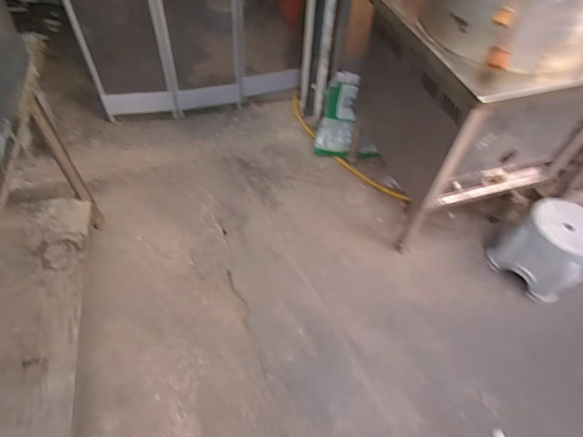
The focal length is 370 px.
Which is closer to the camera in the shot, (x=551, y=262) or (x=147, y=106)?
(x=551, y=262)

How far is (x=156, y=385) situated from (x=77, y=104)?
1582mm

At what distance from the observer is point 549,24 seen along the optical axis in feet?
2.906

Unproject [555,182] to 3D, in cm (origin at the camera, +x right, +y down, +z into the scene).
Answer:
(101.7, -13.7, 142.4)

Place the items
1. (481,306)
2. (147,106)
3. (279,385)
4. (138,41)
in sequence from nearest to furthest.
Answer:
(279,385) → (481,306) → (138,41) → (147,106)

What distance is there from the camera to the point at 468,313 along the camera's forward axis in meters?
1.354

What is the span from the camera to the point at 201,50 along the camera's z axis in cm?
210.9

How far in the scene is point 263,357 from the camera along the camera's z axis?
128.9cm

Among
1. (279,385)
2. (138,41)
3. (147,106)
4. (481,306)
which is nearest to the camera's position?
(279,385)

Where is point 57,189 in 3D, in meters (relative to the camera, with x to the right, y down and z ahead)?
(-1.081, -0.135, 1.706)

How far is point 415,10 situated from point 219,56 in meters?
1.294

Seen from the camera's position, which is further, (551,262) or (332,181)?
(332,181)

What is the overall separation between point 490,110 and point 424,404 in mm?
936

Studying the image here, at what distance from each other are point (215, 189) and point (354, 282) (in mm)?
743

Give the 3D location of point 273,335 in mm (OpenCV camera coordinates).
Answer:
(-65, 425, 1342)

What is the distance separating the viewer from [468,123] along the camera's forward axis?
98.8cm

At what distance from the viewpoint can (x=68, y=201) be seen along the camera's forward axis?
140.3 centimetres

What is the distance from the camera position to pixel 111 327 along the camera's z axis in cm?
127.4

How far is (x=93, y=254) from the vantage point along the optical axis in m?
1.408

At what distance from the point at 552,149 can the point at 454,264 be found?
521 millimetres

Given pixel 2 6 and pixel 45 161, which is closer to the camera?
pixel 2 6

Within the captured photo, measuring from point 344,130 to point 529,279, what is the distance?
38.78 inches

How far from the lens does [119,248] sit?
146.4 centimetres
